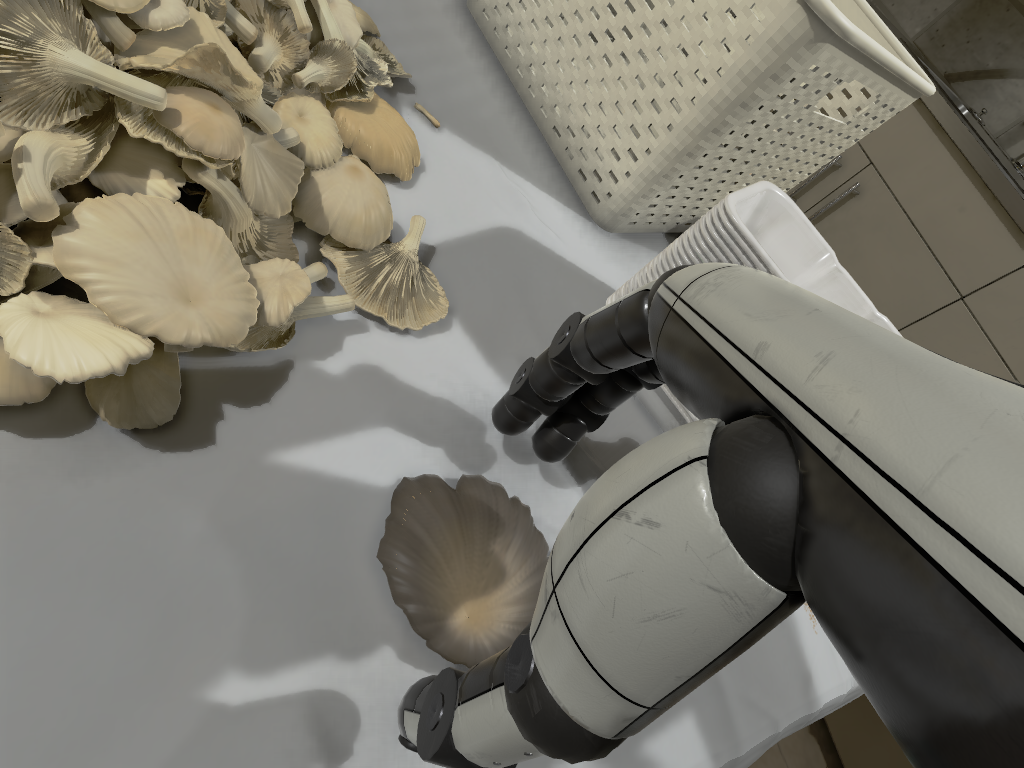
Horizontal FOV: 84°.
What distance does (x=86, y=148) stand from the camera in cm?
19.8

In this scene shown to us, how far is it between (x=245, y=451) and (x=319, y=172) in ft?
0.474

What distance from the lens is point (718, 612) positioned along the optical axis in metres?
0.098

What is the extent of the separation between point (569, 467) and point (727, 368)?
0.699 feet

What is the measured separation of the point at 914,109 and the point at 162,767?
1.715 meters

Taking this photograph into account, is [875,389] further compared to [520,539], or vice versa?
[520,539]

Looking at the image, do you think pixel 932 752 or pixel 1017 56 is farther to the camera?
pixel 1017 56

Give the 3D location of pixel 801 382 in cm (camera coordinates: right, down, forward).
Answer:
(5.0, 0.0, 9.8)

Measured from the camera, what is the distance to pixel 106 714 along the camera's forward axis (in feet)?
0.560

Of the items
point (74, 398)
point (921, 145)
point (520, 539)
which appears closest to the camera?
point (74, 398)

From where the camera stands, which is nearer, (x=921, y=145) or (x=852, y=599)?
(x=852, y=599)

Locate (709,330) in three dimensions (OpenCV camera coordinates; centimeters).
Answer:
(4.5, -1.2, 12.8)

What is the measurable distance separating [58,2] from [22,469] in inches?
6.20

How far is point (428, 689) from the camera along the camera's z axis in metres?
0.177

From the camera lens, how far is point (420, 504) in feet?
0.806

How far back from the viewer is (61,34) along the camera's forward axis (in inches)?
7.37

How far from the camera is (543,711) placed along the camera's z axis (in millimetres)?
120

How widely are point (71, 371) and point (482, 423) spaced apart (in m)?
0.178

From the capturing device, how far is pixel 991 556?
0.214ft

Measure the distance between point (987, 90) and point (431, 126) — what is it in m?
2.051

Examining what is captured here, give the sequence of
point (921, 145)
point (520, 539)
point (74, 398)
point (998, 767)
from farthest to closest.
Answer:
point (921, 145)
point (520, 539)
point (74, 398)
point (998, 767)

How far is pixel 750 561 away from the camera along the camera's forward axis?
9.5 cm

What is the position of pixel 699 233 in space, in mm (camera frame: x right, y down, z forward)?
(102, -82, 307)
